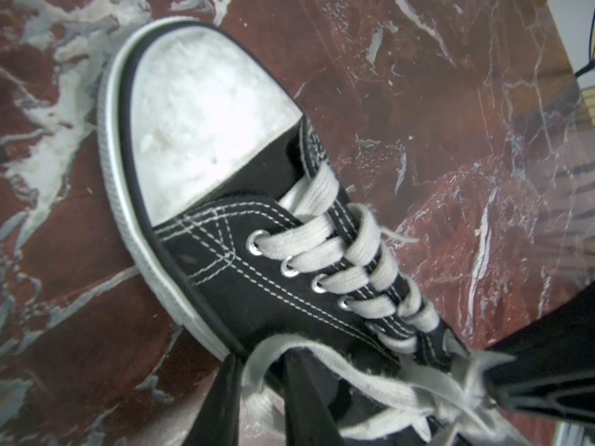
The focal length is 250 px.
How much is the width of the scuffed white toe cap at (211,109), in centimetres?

5.3 centimetres.

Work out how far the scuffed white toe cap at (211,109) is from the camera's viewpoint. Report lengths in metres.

0.080 metres.

